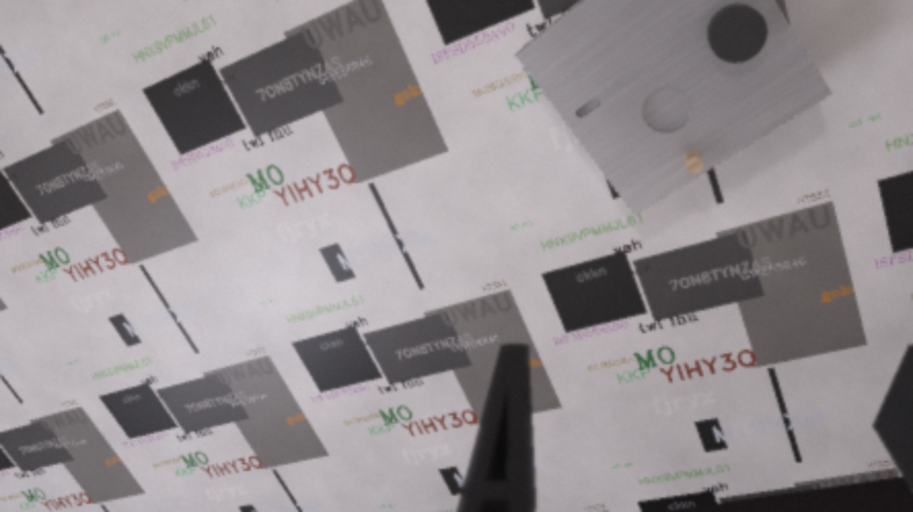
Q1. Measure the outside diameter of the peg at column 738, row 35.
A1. 1.0 inches

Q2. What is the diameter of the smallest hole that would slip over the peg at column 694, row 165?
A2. 0.3 inches

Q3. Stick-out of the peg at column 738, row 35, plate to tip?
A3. 0.5 inches

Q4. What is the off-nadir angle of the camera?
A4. 30 deg

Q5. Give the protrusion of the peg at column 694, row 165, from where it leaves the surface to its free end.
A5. 0.5 inches

